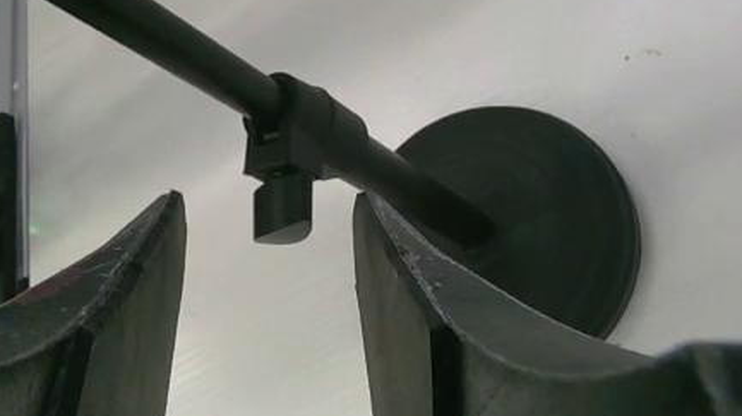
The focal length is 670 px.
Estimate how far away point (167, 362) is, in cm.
11.8
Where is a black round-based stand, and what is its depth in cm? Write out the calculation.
Location: (564, 250)
Opposite edges: (420, 132), (636, 272)
Apparent size = √((636 - 420)² + (272 - 132)²) = 257 px
True size ≈ 10.4 cm
Distance from the camera = focal length · true size / apparent size = 670 · 10.4 / 257 = 27.1 cm
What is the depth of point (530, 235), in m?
0.257
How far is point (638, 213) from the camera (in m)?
0.250
